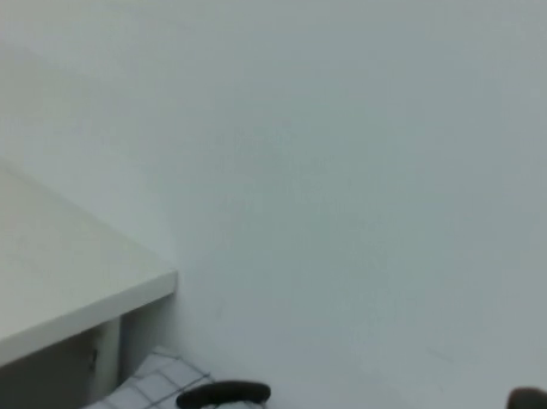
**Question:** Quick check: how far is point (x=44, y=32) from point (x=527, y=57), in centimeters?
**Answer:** 60.0 centimeters

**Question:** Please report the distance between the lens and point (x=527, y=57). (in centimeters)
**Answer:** 51.1 centimeters

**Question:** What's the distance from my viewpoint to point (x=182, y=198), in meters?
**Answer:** 0.804 meters

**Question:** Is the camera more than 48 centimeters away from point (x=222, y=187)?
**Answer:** Yes

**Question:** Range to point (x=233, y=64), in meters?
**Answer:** 0.698 meters

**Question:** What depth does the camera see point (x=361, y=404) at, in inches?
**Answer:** 27.8 inches

